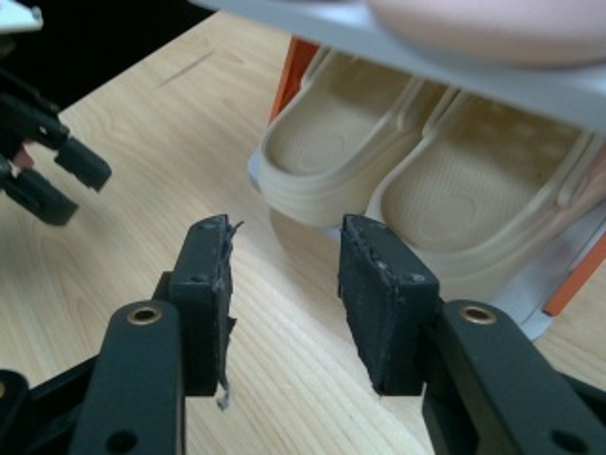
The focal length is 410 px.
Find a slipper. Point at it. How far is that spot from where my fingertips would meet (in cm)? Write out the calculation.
Where the fingertips would meet: pixel (285, 251), depth ≈ 11.2 cm
Slipper: pixel (502, 175), depth ≈ 24.9 cm
Ahead = object depth − fingertip depth = 24.9 − 11.2 = 13.7 cm
Right of the fingertips ≈ 14.3 cm
Down from the fingertips ≈ -3.8 cm
Total distance = √(ahead² + right² + down²) = √(13.7² + 14.3² + (-3.8)²) = 20.2 cm
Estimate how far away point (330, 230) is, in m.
0.298
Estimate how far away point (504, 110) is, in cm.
26.0
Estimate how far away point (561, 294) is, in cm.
22.1
